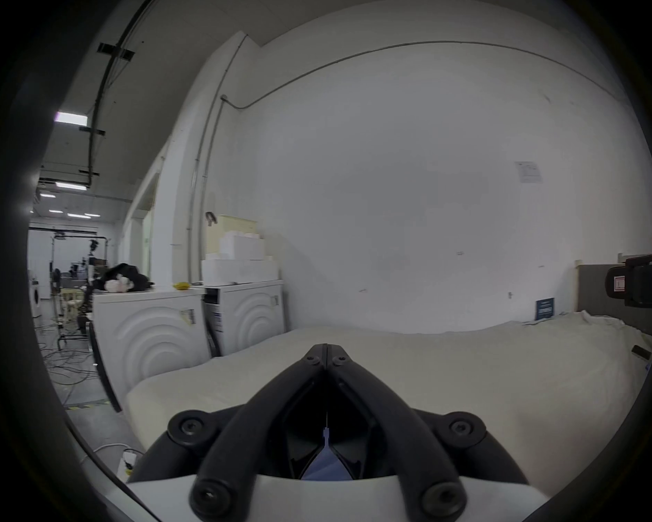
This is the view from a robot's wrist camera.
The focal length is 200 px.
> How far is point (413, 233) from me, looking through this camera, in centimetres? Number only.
114
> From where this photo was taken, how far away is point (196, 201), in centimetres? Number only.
163
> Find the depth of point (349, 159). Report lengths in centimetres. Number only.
134
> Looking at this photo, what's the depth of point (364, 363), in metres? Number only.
0.72
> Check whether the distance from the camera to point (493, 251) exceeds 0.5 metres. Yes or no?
Yes
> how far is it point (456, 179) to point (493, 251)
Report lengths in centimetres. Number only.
50
